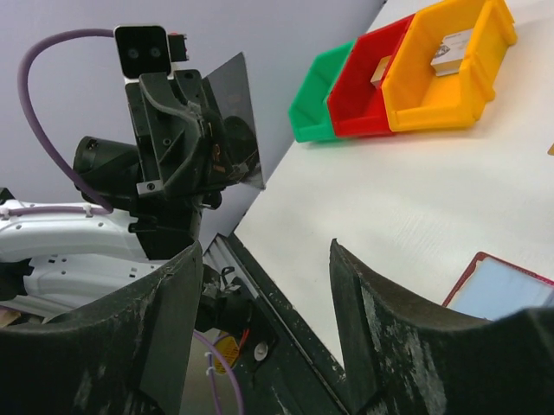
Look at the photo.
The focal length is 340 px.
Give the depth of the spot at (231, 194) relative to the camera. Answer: ~81.4 centimeters.
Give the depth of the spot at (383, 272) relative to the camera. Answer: ~42.7 centimeters.
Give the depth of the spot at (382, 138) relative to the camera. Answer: ~55.0 centimeters.
